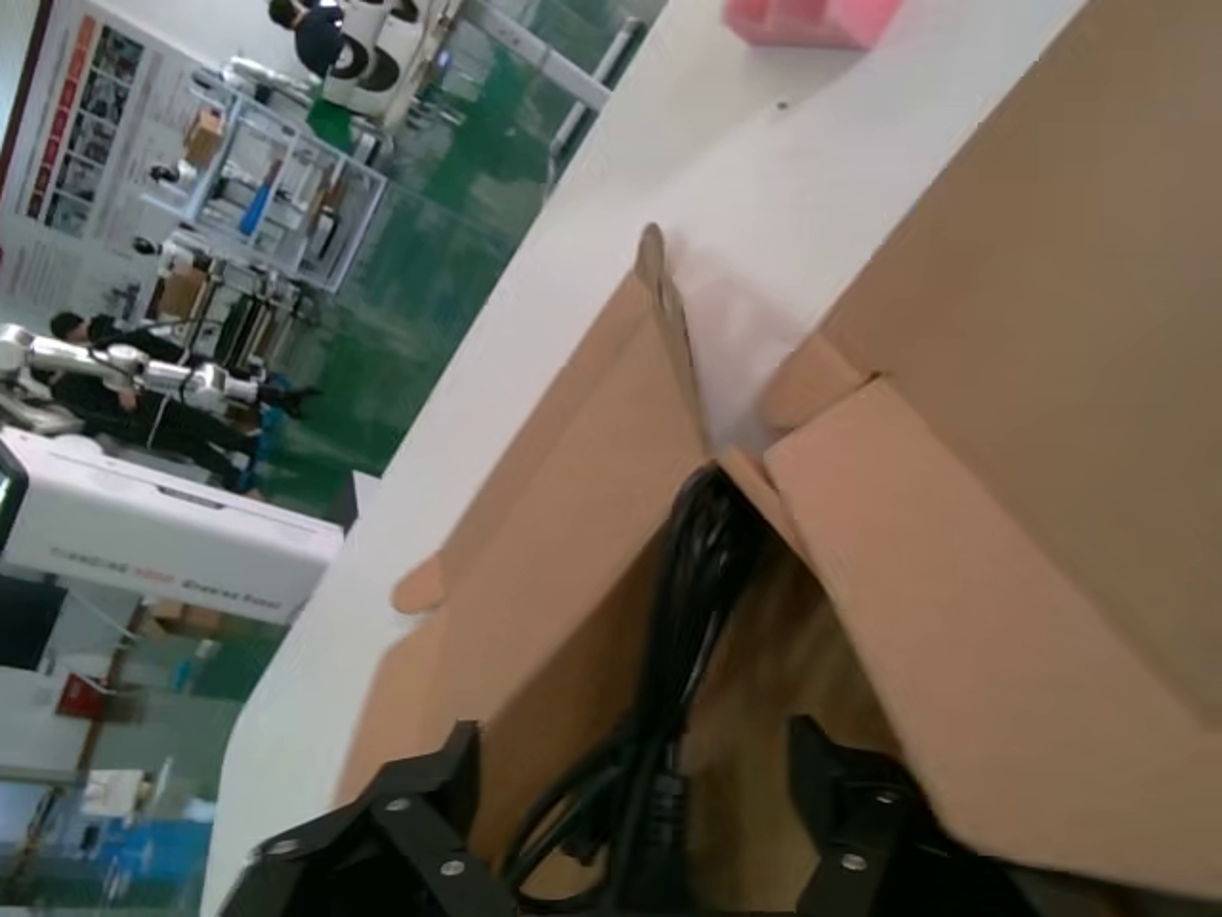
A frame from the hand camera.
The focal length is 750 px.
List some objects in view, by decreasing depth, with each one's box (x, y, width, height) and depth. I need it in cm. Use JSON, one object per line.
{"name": "brown cardboard box", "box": [158, 267, 48, 52], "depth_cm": 580.9}
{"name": "metal frame cart", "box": [145, 73, 241, 219], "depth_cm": 559.1}
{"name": "brown cardboard box", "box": [183, 109, 40, 63], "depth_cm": 546.1}
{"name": "wall poster", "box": [0, 0, 200, 323], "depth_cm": 538.1}
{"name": "black power cable", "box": [502, 468, 266, 447], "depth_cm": 23.2}
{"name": "brown cardboard box", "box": [764, 0, 458, 896], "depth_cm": 18.5}

